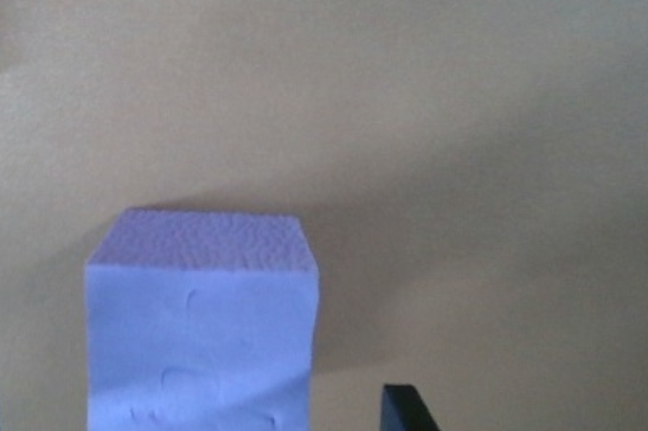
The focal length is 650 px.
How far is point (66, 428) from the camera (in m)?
0.240
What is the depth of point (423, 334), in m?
0.230
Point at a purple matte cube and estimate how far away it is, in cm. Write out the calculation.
Pixel: (201, 351)
Edge pixels: (87, 345), (312, 348)
Apparent size = sqrt((312 - 87)^2 + (348 - 345)^2) = 225 px
Actual size: about 5.7 cm
Depth = focal length * actual size / apparent size = 650 * 5.7 / 225 = 16.5 cm
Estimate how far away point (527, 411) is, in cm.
23.6
